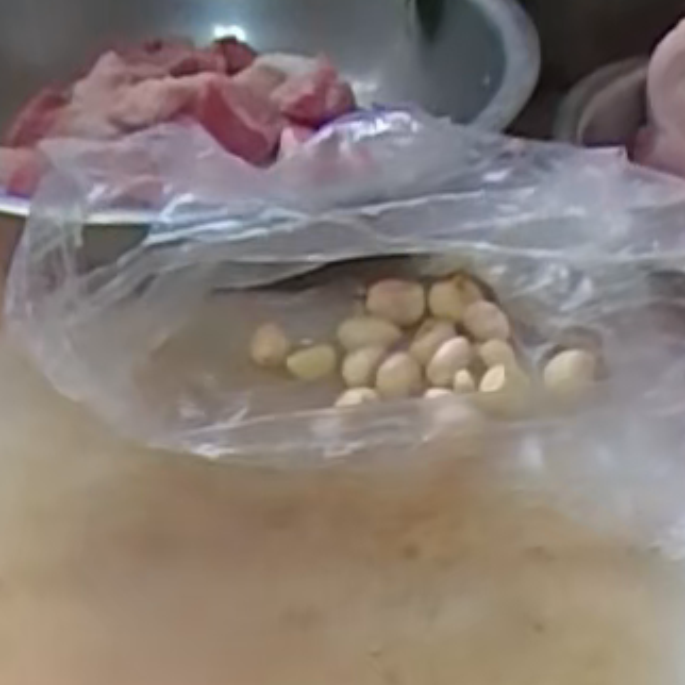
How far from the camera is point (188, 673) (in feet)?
1.38

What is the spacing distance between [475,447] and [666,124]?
26.6 centimetres

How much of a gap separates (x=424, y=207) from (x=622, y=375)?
0.11m

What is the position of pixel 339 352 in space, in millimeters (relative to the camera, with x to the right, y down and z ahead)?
(-1, 5, 532)

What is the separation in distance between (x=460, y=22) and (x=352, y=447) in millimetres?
305

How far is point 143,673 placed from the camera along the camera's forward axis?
422 mm

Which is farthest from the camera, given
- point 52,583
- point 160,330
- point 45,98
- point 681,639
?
point 45,98

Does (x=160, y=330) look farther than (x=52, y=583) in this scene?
Yes

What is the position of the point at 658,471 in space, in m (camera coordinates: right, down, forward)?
(0.125, 0.050, 0.462)

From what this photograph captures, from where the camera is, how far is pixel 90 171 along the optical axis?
1.528 feet

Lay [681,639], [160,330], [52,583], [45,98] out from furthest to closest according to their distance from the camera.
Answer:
[45,98] > [160,330] > [52,583] > [681,639]

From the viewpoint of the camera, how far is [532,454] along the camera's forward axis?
470 millimetres

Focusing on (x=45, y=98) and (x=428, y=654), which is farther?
(x=45, y=98)

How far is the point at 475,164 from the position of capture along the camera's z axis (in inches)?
18.89

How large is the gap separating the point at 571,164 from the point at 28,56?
367 millimetres

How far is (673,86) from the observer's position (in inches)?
25.16

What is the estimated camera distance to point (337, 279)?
0.55 metres

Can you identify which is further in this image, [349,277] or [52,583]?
[349,277]

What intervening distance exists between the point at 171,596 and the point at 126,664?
3.6 centimetres

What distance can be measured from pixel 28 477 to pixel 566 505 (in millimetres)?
217

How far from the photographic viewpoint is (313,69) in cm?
63.7

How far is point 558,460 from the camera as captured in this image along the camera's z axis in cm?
46.8

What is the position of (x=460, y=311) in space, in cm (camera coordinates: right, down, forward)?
(5.4, -1.4, 54.8)
